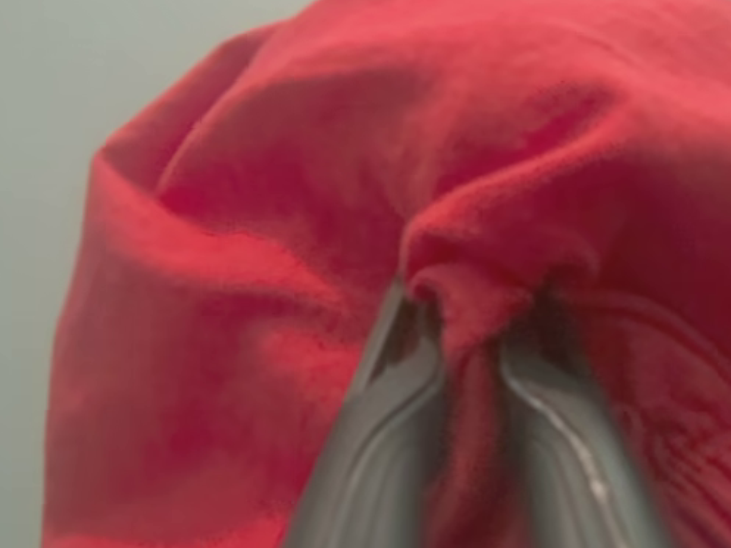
**Question:** Which of the surface at (275, 202) and the surface at (21, 520) is the camera farther from?
**Answer:** the surface at (21, 520)

**Question:** Estimate the camera's range to the surface at (171, 41).
**Answer:** around 63.9 centimeters

**Question:** How far off is the surface at (109, 66) from whoever took this picture?
**Answer:** around 61.7 centimeters

